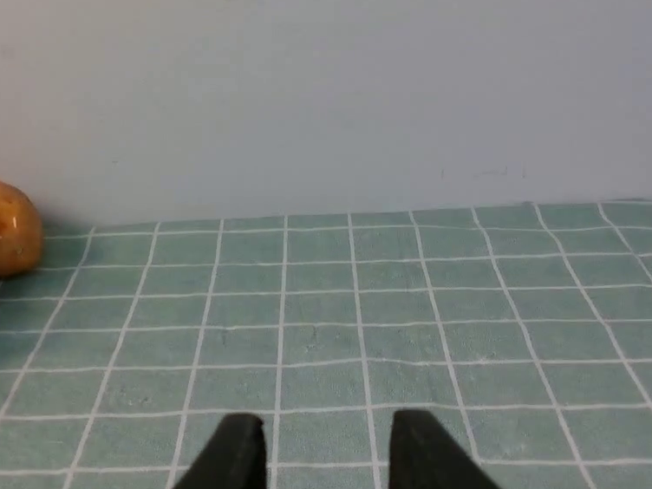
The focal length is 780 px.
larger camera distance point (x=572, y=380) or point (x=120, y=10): point (x=120, y=10)
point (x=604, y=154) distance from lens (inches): 23.5
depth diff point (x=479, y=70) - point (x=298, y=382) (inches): 5.4
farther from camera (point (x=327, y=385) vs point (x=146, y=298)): point (x=146, y=298)
